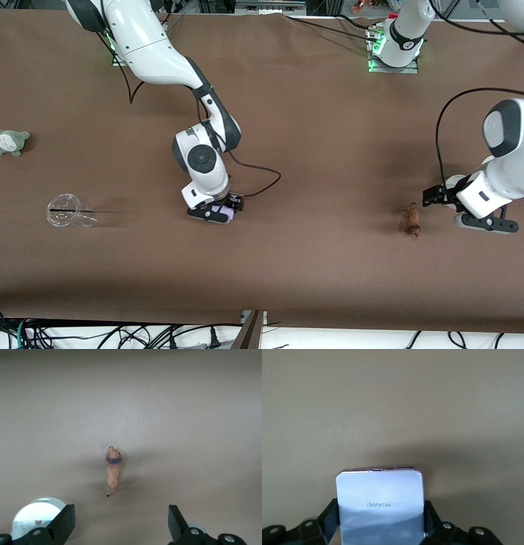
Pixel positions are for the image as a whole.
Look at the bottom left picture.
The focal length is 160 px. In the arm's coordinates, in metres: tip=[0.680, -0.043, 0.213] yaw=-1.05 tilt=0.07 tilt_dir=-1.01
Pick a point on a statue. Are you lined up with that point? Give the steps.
Statue: at (113, 470)
Where the gripper would land: (121, 466)
Gap right in the picture: about -0.019 m
Gap up in the picture: about 0.002 m
Picture right, in the arm's axes = (cos(yaw), sin(yaw)) = (cos(-1.05), sin(-1.05)) = (0.498, -0.867)
Picture up, in the arm's axes = (-sin(yaw), cos(yaw)) = (0.867, 0.498)
Move = gap right * picture right + gap up * picture up = -0.019 * (0.498, -0.867) + 0.002 * (0.867, 0.498) = (-0.008, 0.017) m
Target = tip + move = (0.680, -0.043) + (-0.008, 0.017) = (0.672, -0.026) m
Distance to move = sqrt((-0.008)^2 + 0.017^2) = 0.019 m
Lined up (within 0.02 m)? 0.019 < 0.02, so yes
